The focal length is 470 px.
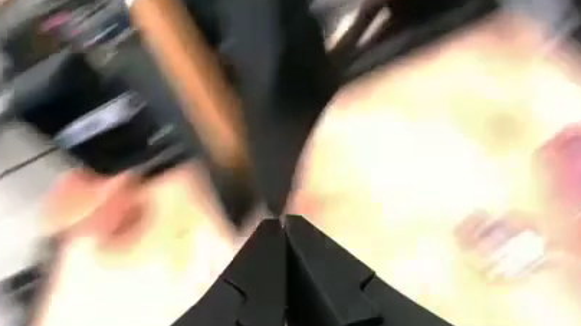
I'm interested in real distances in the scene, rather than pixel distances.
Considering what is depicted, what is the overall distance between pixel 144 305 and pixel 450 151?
38.8 centimetres

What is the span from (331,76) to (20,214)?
3.182 m

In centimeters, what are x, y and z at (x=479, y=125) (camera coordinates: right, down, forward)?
(20.0, -4.0, 52.2)

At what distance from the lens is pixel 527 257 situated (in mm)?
396

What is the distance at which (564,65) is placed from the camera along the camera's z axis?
0.532 meters

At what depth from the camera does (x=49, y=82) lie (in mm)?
175

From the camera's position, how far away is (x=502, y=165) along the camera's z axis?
1.554 ft

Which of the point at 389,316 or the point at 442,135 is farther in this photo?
the point at 442,135

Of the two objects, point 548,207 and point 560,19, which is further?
point 560,19

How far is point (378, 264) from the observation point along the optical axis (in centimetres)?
45.2

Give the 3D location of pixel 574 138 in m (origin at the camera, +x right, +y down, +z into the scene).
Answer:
(0.261, -0.023, 0.462)

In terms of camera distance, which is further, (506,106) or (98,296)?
(98,296)

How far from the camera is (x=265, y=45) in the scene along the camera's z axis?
0.148 meters

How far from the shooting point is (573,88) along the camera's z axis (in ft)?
1.654

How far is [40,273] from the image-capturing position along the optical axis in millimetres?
652

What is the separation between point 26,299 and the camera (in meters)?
0.623

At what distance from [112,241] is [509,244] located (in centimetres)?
50.6

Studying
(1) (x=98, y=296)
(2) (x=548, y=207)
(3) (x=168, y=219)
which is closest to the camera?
(2) (x=548, y=207)

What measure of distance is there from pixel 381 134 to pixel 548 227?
0.710 ft

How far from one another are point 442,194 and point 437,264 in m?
0.081

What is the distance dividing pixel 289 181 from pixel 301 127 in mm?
24

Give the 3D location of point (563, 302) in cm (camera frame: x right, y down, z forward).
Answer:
(19.7, 10.2, 36.5)

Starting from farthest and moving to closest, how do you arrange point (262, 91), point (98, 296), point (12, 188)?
point (12, 188) > point (98, 296) > point (262, 91)
